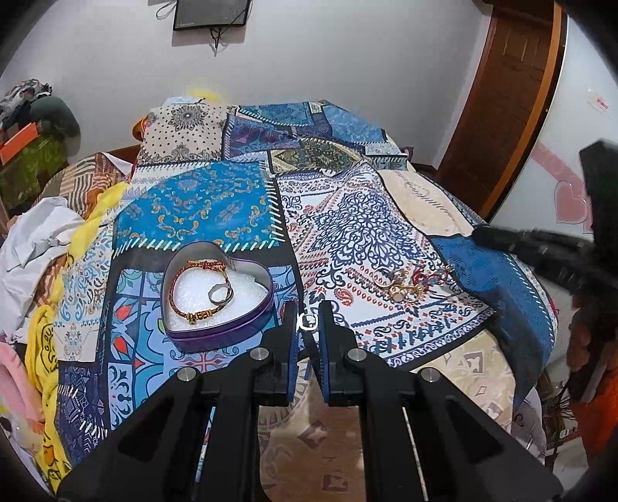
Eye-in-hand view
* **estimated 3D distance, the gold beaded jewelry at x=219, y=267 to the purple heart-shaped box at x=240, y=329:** 6.5 centimetres
